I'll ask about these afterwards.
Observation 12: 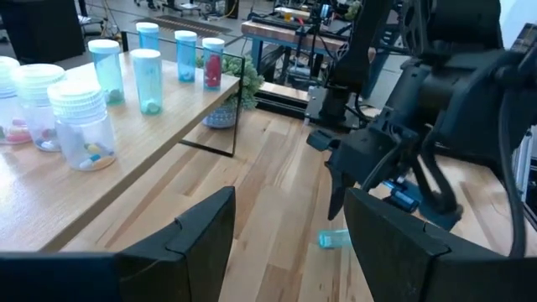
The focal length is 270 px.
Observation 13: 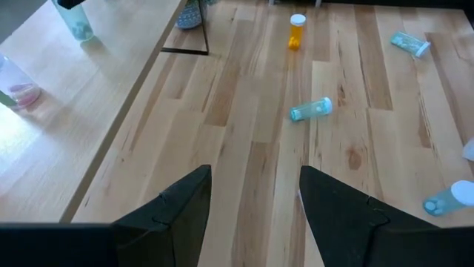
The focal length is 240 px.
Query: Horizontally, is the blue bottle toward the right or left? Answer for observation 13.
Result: right
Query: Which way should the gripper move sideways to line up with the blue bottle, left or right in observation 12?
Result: left
